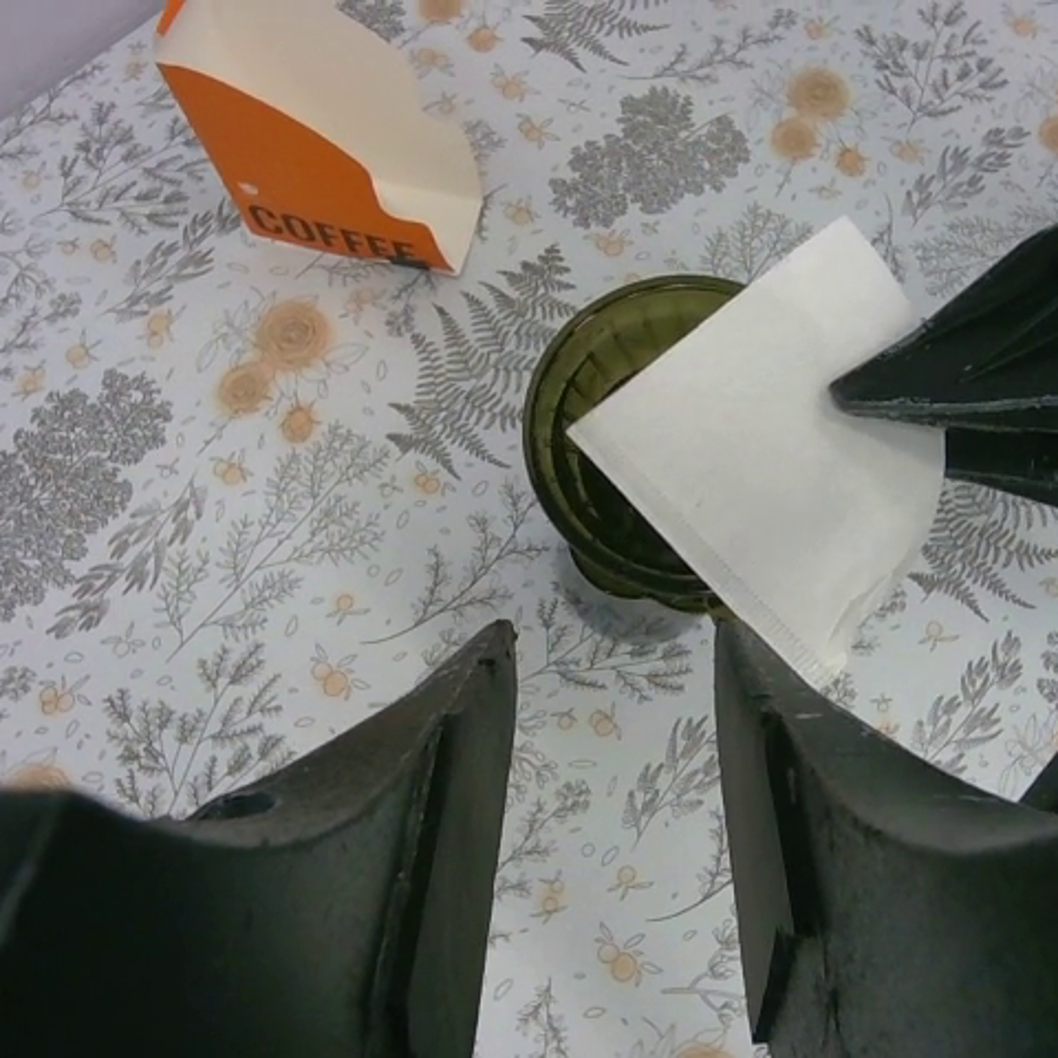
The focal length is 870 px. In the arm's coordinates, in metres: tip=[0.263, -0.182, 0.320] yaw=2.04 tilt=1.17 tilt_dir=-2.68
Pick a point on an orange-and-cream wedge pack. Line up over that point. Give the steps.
Orange-and-cream wedge pack: at (333, 164)
Going straight down, the gripper lands at: (612, 750)
Error right in the picture ≈ -0.139 m
Error up in the picture ≈ 0.277 m
Picture right, in the arm's axes = (cos(yaw), sin(yaw)) = (cos(2.04), sin(2.04)) = (-0.452, 0.892)
Picture up, in the arm's axes = (-sin(yaw), cos(yaw)) = (-0.892, -0.452)
Move = error right * picture right + error up * picture up = -0.139 * (-0.452, 0.892) + 0.277 * (-0.892, -0.452) = (-0.184, -0.249) m
Target = tip + move = (0.263, -0.182) + (-0.184, -0.249) = (0.079, -0.431) m
Distance to move = sqrt((-0.184)^2 + (-0.249)^2) = 0.310 m
Lined up already (within 0.02 m)? 0.310 >= 0.02, so no
